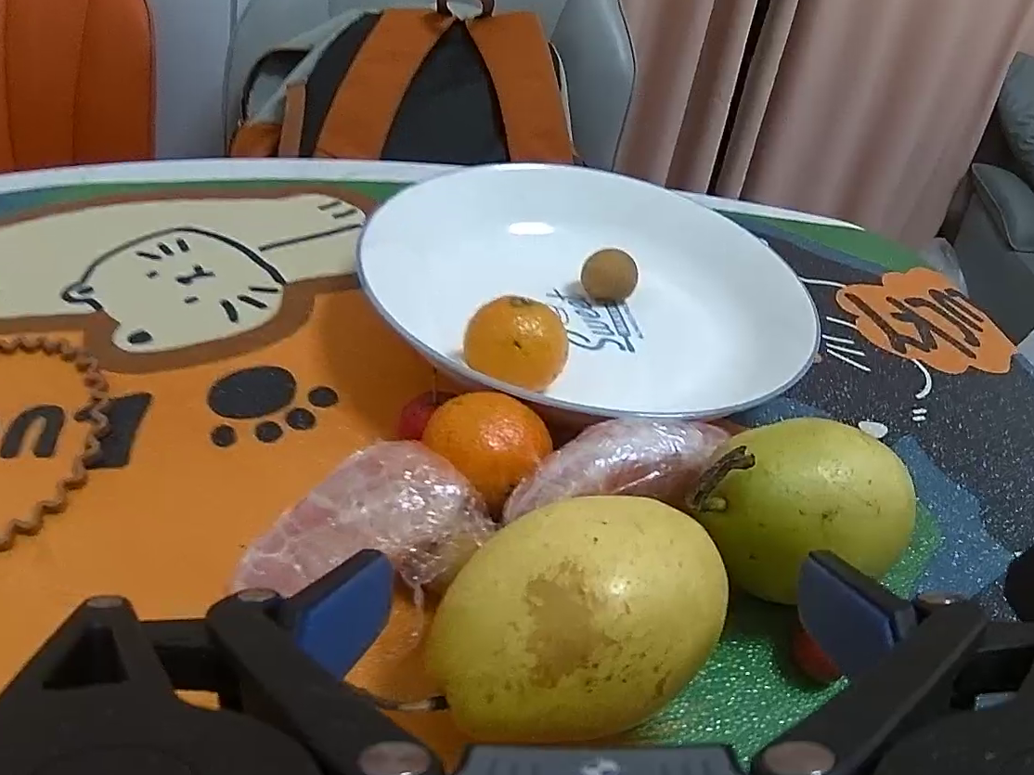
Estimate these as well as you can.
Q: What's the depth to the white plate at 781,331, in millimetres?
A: Close to 304 millimetres.
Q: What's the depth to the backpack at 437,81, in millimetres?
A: Close to 629 millimetres.
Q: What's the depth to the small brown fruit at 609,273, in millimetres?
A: Close to 324 millimetres.
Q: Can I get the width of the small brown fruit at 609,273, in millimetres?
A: I'd say 28 millimetres.
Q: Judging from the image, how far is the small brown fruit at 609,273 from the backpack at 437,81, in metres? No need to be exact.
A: About 0.43 metres, straight-line.
